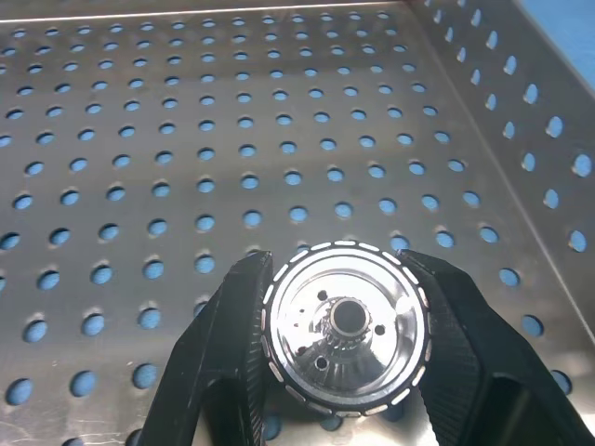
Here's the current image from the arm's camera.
(1) At what distance from the camera does the roller at 346,327 appear?
A. 84 millimetres B. 51 millimetres
Solution: A. 84 millimetres
(2) Which is the more faraway one, the point at 94,214 or the point at 429,262?
A. the point at 429,262 B. the point at 94,214
Solution: B. the point at 94,214
(3) Estimate the real-world distance between the roller at 346,327 and the point at 471,44.
A. 255 millimetres B. 144 millimetres C. 81 millimetres
Solution: B. 144 millimetres
(4) Would you say the point at 395,43 is behind the point at 314,421, depth-wise, from the camera's view?
A. Yes B. No
Solution: A. Yes
(5) How far is the point at 314,421 from the point at 429,262?
A. 55 millimetres B. 88 millimetres
Solution: A. 55 millimetres
